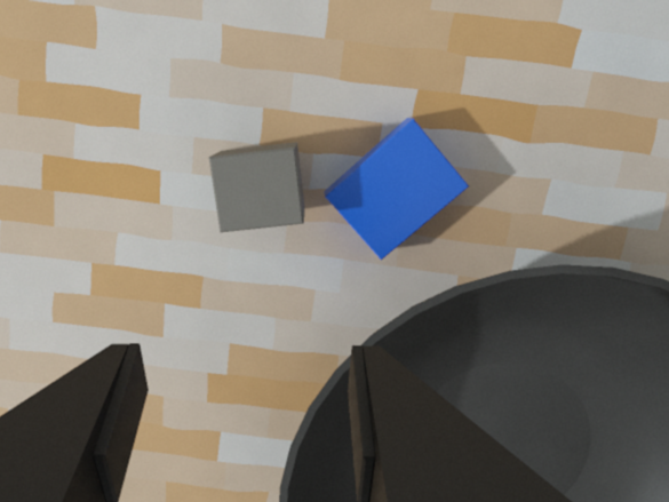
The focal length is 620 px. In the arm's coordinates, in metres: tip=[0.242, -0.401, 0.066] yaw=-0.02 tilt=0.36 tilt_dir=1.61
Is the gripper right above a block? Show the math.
Block: pixel (257, 186)
Where the gripper would land: (279, 238)
Error right in the picture ≈ -0.006 m
Error up in the picture ≈ 0.026 m
Picture right, in the arm's axes = (cos(yaw), sin(yaw)) = (cos(-0.02), sin(-0.02)) = (1.000, -0.020)
Picture up, in the arm's axes = (-sin(yaw), cos(yaw)) = (0.020, 1.000)
Move = error right × picture right + error up × picture up = -0.006 × (1.000, -0.020) + 0.026 × (0.020, 1.000) = (-0.005, 0.026) m
Goal = tip + move = (0.242, -0.401) + (-0.005, 0.026) = (0.237, -0.375) m
Length of the move = √((-0.005)² + 0.026²) = 0.026 m
Lined up (within 0.02 m)? 0.026 ≥ 0.02, so no
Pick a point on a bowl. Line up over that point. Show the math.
Bowl: pixel (527, 388)
Where the gripper would land: (279, 238)
Error right in the picture ≈ 0.109 m
Error up in the picture ≈ -0.065 m
Picture right, in the arm's axes = (cos(yaw), sin(yaw)) = (cos(-0.02), sin(-0.02)) = (1.000, -0.020)
Picture up, in the arm's axes = (-sin(yaw), cos(yaw)) = (0.020, 1.000)
Move = error right × picture right + error up × picture up = 0.109 × (1.000, -0.020) + (-0.065) × (0.020, 1.000) = (0.108, -0.067) m
Goal = tip + move = (0.242, -0.401) + (0.108, -0.067) = (0.350, -0.468) m
Length of the move = √(0.108² + (-0.067)²) = 0.127 m
Lined up to begin with (within 0.02 m)? 0.127 ≥ 0.02, so no
